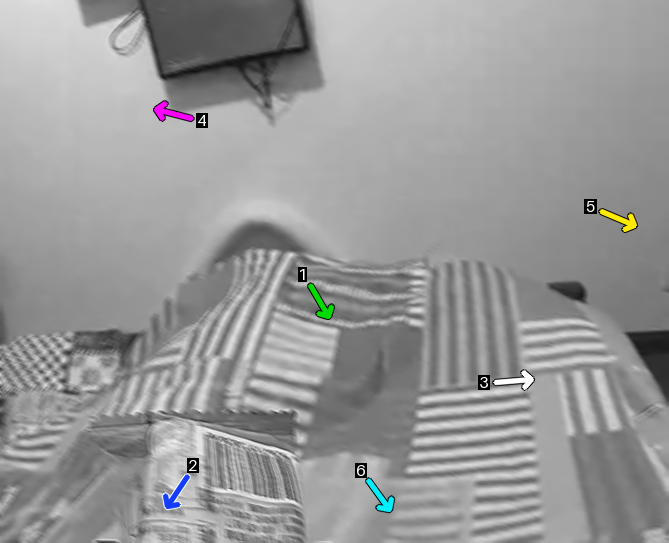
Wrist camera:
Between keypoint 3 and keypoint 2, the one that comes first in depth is keypoint 2.
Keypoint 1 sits seventy-six centimetres from the camera.
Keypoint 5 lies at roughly one hundred sixty-two centimetres from the camera.
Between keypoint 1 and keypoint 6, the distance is thirty-four centimetres.
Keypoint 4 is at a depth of one hundred fifty-five centimetres.
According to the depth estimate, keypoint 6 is forty-six centimetres from the camera.
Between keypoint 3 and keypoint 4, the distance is one hundred twenty-nine centimetres.
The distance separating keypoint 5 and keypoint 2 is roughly one hundred eighty centimetres.
